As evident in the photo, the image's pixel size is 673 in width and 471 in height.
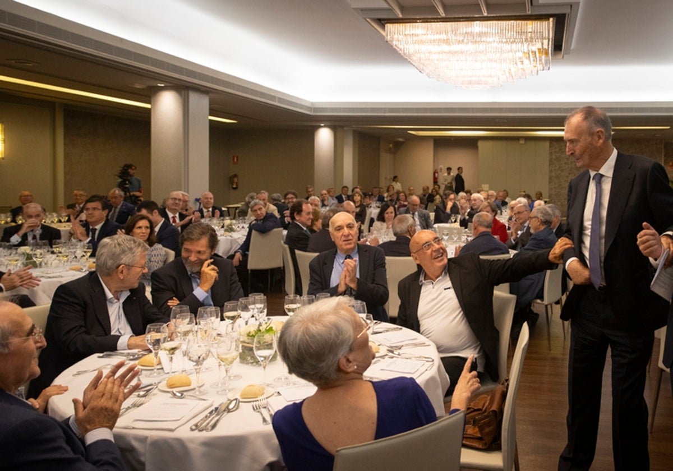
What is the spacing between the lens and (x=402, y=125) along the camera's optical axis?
18.2 m

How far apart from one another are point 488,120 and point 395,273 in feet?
38.8

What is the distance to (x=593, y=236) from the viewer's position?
300 centimetres

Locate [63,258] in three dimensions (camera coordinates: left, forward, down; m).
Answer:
(2.54, 5.80, 0.21)

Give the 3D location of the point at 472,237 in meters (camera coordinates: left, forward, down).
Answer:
(-1.81, 8.30, 0.03)

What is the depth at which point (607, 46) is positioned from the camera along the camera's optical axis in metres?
10.8

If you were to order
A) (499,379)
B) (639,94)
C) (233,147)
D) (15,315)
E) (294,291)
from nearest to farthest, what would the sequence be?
(15,315)
(499,379)
(294,291)
(639,94)
(233,147)

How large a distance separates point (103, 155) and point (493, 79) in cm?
1077

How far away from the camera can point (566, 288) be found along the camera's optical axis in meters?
3.62

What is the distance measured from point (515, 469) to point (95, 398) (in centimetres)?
207

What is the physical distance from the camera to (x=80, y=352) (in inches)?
121

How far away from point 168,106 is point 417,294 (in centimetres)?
804

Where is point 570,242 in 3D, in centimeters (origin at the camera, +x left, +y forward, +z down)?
(-119, 317, 4)

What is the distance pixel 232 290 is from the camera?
4.15 meters

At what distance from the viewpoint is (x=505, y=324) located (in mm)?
3643

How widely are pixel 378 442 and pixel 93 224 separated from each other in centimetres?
547

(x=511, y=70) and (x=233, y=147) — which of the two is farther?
(x=233, y=147)

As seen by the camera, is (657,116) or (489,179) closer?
(657,116)

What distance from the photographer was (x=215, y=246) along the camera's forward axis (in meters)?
4.05

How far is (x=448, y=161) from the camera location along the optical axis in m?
25.6

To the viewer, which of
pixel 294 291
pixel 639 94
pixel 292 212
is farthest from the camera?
pixel 639 94

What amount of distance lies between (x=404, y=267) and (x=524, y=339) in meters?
2.96

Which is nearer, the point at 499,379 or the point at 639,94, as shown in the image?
the point at 499,379
